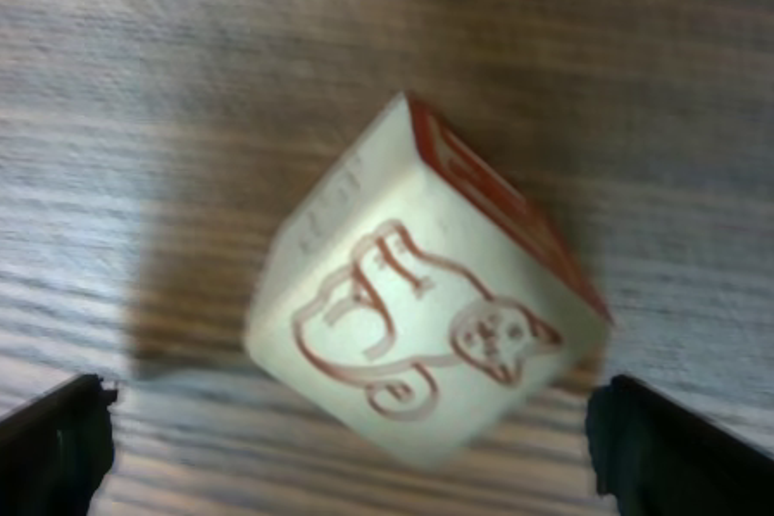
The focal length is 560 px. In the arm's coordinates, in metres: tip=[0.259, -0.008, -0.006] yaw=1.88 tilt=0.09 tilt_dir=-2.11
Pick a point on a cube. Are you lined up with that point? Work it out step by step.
Cube: at (426, 311)
Going straight down, the gripper lands at: (358, 376)
Gap right in the picture ~ 0.010 m
Gap up in the picture ~ 0.029 m
Picture right, in the arm's axes = (cos(yaw), sin(yaw)) = (cos(1.88), sin(1.88)) = (-0.304, 0.953)
Picture up, in the arm's axes = (-sin(yaw), cos(yaw)) = (-0.953, -0.304)
Move = gap right * picture right + gap up * picture up = 0.010 * (-0.304, 0.953) + 0.029 * (-0.953, -0.304) = (-0.031, 0.001) m
New position = tip + move = (0.259, -0.008) + (-0.031, 0.001) = (0.228, -0.007) m
Distance to move = sqrt((-0.031)**2 + 0.001**2) = 0.031 m
Lined up (within 0.02 m)? 0.031 >= 0.02, so no
